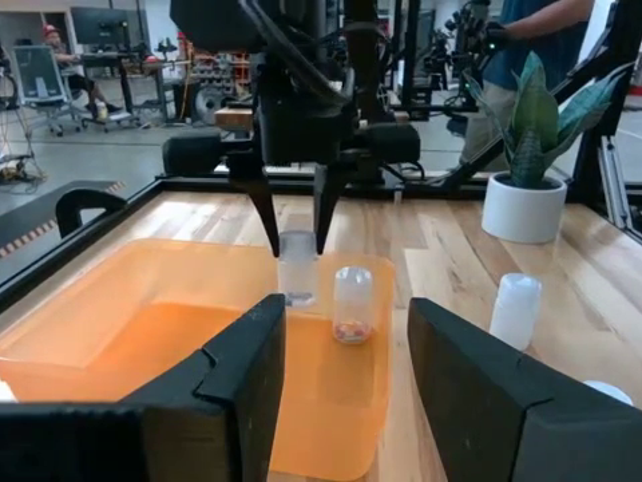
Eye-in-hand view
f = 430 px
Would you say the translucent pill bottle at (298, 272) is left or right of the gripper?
Left
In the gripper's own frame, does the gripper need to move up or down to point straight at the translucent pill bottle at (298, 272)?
Down
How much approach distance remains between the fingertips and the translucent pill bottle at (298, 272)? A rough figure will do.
Around 24 centimetres
